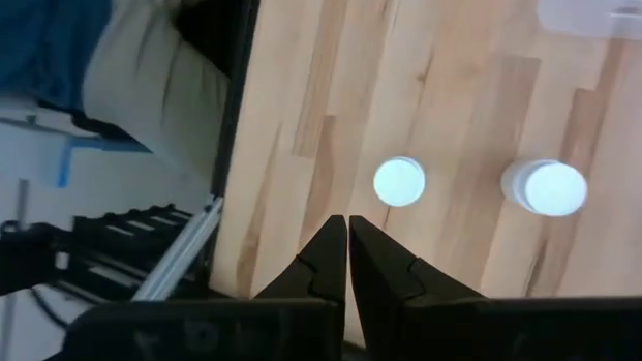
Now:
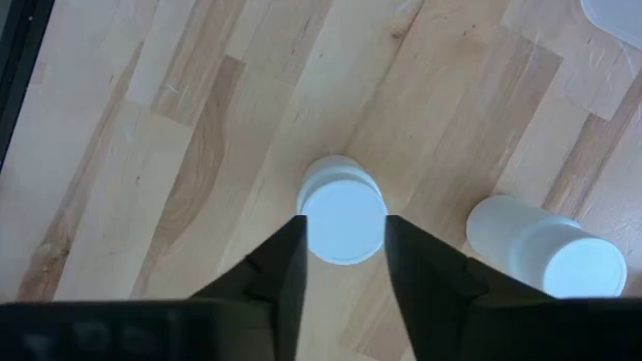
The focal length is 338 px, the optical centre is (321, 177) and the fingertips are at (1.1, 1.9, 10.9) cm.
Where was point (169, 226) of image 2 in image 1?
[309, 218]
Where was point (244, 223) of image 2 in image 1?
[352, 210]
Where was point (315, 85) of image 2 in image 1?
[378, 120]
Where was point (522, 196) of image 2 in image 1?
[540, 156]
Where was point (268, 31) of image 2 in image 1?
[346, 95]
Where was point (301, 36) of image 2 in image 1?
[364, 95]
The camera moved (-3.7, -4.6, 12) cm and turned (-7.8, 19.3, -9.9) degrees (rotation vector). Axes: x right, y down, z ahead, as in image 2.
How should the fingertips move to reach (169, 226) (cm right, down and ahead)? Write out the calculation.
Match in image 1: (309, 218)
Lens distortion: small
Without the rotation = (309, 218) rotated by (7.8, -19.3, 9.9) degrees = (186, 160)
Shift in y = 160 − 226 = -66 px
Pixels from centre = 160 − 177 = -17 px
Depth = (focal length × move down − pixels from centre × move ahead) / shift = (338 × (-4.6) − (-17) × 12) / (-66) = (-1554.8 − (-204)) / (-66) = -1350.8 / (-66) = 20.5 cm
Right of the camera = (x − centre x) × depth / focal length = (169 − 321) × 20.5 / 338 = -9.2 cm
Down from the camera = (y − centre y) × depth / focal length = (226 − 177) × 20.5 / 338 = 3.0 cm
Offset = (right, down, depth) − fingertips = (-9.2, 3.0, 20.5) − (1.1, 1.9, 10.9) = (-10.3, 1.1, 9.6) cm
Would the fingertips close on that exact spot? no
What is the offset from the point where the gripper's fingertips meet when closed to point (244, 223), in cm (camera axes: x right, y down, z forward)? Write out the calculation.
Match in image 1: (352, 210)
Lens distortion: small
Without the rotation = (352, 210) rotated by (7.8, -19.3, 9.9) degrees = (235, 159)
Shift in y = 159 − 223 = -64 px
Pixels from centre = 159 − 177 = -18 px
Depth = (focal length × move down − pixels from centre × move ahead) / shift = (338 × (-4.6) − (-18) × 12) / (-64) = (-1554.8 − (-216)) / (-64) = -1338.8 / (-64) = 20.9 cm
Right of the camera = (x − centre x) × depth / focal length = (244 − 321) × 20.9 / 338 = -4.8 cm
Down from the camera = (y − centre y) × depth / focal length = (223 − 177) × 20.9 / 338 = 2.8 cm
Offset = (right, down, depth) − fingertips = (-4.8, 2.8, 20.9) − (1.1, 1.9, 10.9) = (-5.9, 0.9, 10.0) cm
Would the fingertips close on that exact spot? no
